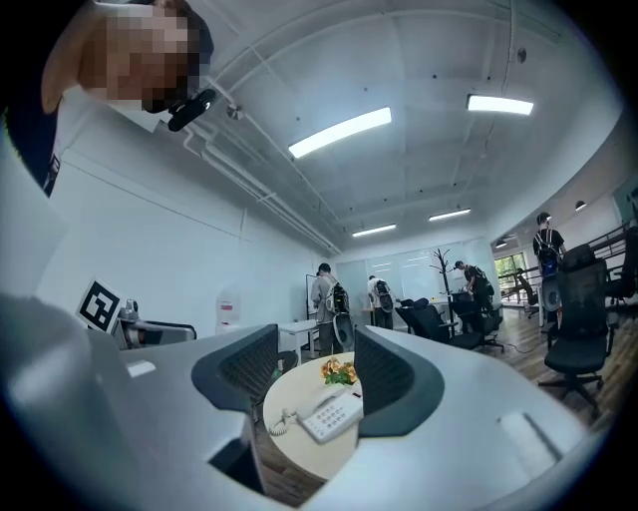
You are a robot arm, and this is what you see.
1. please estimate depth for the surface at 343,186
Around 3483 millimeters.
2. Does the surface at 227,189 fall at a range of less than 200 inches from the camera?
Yes.
